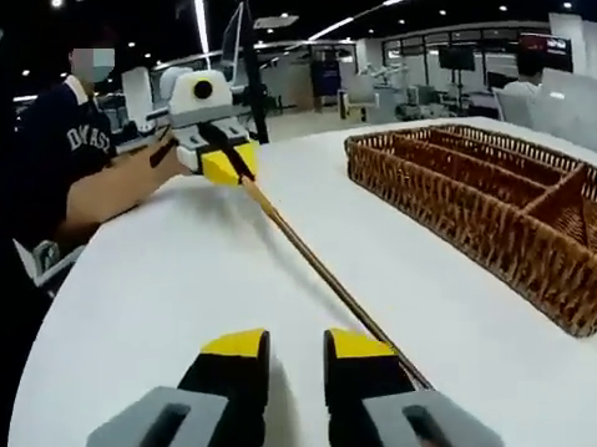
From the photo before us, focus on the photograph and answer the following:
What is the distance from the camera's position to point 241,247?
23.7cm

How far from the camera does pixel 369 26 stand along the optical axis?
15.470 feet

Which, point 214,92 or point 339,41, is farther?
point 339,41

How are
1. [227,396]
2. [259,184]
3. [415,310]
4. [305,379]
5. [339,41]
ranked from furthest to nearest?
[339,41], [259,184], [415,310], [305,379], [227,396]

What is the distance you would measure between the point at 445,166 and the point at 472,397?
25.7 centimetres

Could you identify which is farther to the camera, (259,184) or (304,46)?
(304,46)

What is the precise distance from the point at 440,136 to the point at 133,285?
1.480 ft

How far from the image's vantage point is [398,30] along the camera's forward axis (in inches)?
180.62

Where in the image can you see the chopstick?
(310, 253)

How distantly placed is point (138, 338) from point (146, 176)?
29.5 cm

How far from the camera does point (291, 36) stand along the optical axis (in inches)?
197.97

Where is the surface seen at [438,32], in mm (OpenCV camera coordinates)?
(3138, -4170, 4053)

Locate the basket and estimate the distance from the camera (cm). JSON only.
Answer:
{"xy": [504, 207], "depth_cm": 13.3}

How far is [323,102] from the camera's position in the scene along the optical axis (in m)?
5.41

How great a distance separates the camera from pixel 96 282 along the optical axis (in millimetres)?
207

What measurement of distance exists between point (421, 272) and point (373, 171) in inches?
5.72

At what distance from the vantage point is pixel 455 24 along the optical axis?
359.6 centimetres

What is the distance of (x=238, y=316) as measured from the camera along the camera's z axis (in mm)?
163

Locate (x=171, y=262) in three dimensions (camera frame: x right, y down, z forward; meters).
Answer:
(-0.121, 0.038, 0.228)
